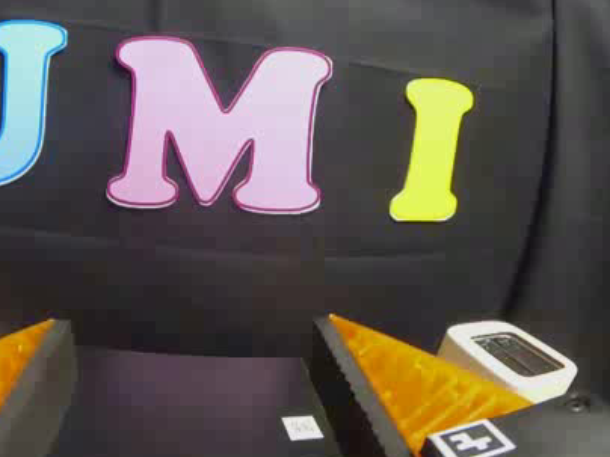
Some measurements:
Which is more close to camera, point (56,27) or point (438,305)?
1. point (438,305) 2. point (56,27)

2

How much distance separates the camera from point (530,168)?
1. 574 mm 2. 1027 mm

2

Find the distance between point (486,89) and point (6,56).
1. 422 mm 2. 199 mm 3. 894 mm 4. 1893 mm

3

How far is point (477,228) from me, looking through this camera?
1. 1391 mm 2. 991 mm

2

